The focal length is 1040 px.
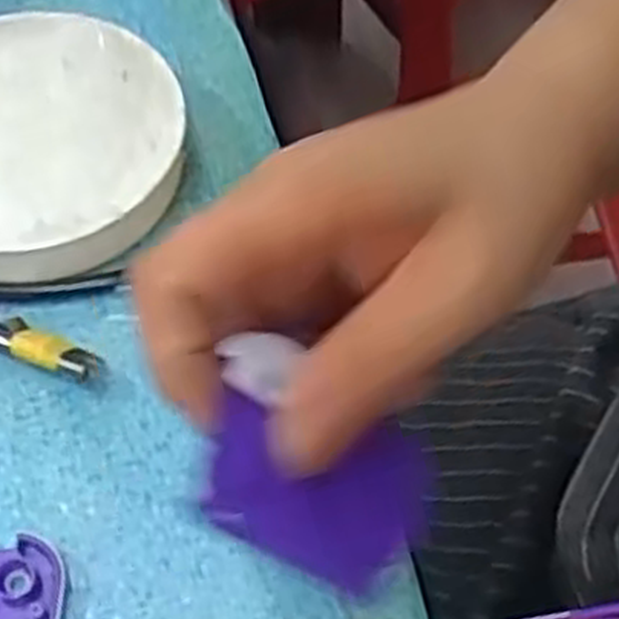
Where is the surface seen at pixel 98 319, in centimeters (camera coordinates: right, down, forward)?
(-7.0, 0.3, 34.1)

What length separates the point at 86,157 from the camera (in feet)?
1.178

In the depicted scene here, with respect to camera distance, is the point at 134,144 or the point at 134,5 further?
the point at 134,5

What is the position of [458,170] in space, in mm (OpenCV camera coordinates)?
(33, -30, 247)

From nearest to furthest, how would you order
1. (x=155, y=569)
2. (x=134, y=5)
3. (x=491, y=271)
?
(x=491, y=271) → (x=155, y=569) → (x=134, y=5)

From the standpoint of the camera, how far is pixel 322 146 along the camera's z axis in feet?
0.807

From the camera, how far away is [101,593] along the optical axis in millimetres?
293

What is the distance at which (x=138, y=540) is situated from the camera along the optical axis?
0.304m

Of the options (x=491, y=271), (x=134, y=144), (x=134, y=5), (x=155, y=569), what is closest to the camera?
(x=491, y=271)

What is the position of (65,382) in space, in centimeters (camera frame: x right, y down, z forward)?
(-7.8, 2.3, 32.7)

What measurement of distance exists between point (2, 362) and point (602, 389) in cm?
27.5

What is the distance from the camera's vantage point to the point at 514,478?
46.2 centimetres

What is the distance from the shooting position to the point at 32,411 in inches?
12.72

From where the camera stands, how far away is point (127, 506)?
30.9cm

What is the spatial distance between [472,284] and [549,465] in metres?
0.234

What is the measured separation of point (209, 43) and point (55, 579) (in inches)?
8.70

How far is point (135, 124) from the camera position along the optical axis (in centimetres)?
36.2

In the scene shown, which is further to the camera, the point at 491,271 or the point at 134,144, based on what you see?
the point at 134,144

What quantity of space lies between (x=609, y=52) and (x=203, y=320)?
137mm

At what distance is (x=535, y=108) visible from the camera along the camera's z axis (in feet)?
0.888

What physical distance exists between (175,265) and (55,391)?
11.3 centimetres

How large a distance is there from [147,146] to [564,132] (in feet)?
0.486
